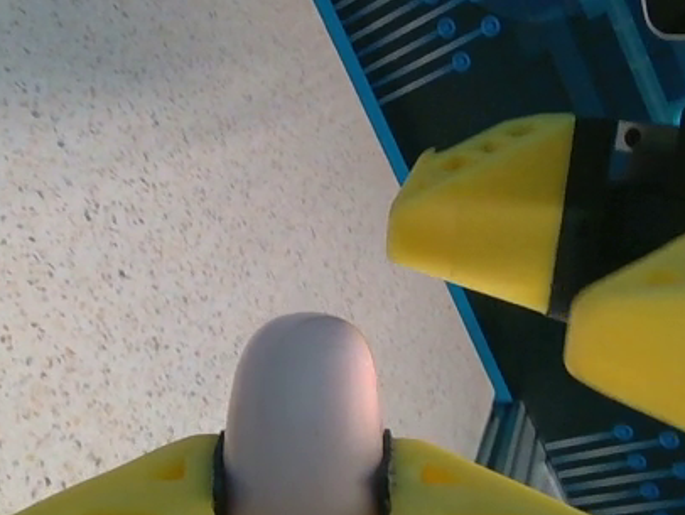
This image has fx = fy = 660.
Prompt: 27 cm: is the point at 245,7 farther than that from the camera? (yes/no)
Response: yes

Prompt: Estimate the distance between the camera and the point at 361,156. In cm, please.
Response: 60.1 cm

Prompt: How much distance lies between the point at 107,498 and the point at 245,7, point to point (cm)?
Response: 48.7 cm

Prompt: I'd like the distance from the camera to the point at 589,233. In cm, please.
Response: 19.4 cm

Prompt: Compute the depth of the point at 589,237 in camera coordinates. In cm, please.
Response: 19.4 cm

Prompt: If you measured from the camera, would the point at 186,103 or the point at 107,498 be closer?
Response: the point at 107,498

